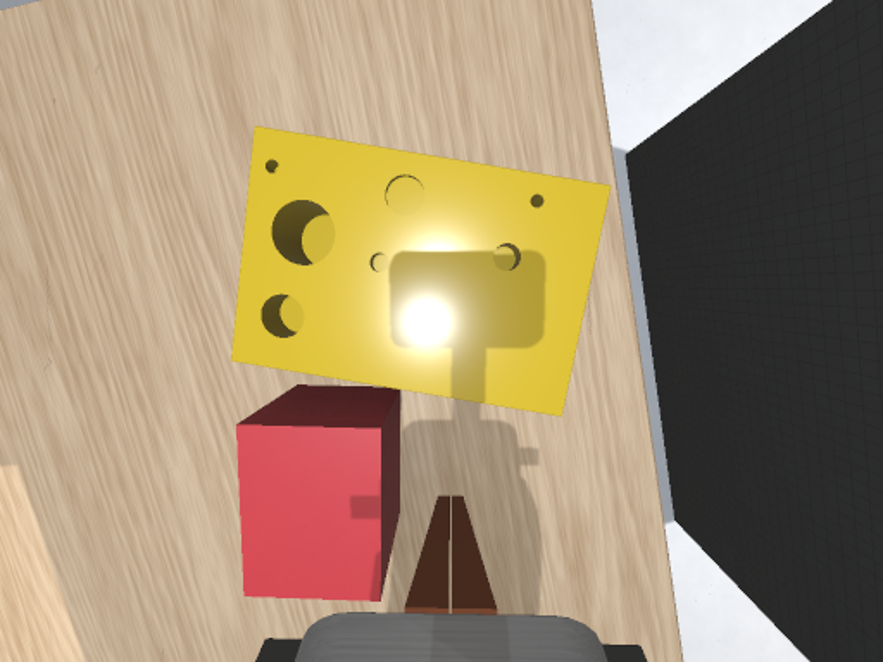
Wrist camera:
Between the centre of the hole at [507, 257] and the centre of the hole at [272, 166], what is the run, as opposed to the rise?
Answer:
111 millimeters
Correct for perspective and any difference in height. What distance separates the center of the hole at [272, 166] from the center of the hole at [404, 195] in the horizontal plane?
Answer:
60 millimeters
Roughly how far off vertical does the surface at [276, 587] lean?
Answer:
90°
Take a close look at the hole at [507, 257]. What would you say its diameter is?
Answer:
12 millimeters
